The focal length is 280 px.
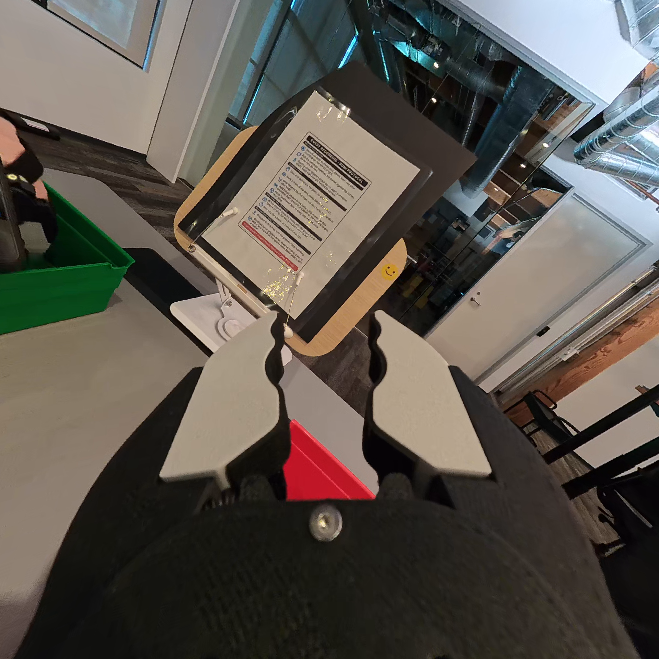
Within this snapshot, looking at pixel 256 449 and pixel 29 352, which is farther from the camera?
pixel 29 352

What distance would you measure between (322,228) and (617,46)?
2.819 metres

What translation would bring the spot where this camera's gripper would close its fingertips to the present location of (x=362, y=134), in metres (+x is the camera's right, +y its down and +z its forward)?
(0.051, -0.280, 0.262)

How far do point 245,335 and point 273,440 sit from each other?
0.051 meters

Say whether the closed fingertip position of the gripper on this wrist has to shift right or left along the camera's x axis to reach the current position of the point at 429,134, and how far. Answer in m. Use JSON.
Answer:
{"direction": "right", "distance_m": 0.170}

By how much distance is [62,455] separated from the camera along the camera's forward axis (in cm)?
27.4

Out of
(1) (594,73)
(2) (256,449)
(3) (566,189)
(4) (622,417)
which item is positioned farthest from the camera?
(3) (566,189)

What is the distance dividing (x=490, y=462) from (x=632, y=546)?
1258 mm

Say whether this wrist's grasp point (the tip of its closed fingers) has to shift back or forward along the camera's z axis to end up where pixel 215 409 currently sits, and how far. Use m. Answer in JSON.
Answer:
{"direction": "back", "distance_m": 0.068}

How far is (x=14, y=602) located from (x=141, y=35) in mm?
3714

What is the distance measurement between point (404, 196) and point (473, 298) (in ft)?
12.228

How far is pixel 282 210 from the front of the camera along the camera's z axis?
16.90 inches

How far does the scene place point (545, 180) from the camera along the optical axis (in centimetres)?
314.5

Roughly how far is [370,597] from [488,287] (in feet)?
13.509

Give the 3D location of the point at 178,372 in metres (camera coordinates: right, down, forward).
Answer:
(-0.229, 0.065, 0.420)

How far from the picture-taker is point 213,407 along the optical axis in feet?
0.256

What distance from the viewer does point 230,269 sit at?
1.428ft

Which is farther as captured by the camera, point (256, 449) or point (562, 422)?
point (562, 422)

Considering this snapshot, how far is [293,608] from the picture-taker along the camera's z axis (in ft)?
0.134

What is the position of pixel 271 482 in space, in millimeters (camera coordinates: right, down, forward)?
(-70, 186, 337)

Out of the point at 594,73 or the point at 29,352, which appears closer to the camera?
the point at 29,352

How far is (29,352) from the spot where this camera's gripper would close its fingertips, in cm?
39.2

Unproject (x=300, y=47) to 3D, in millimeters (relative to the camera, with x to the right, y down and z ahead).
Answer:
(-386, -3760, 3682)

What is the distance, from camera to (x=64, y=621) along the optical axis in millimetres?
42

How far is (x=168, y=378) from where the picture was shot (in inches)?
15.84

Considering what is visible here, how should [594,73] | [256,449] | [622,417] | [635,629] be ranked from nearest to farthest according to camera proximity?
[256,449] → [635,629] → [622,417] → [594,73]

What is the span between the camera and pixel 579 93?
191.8 cm
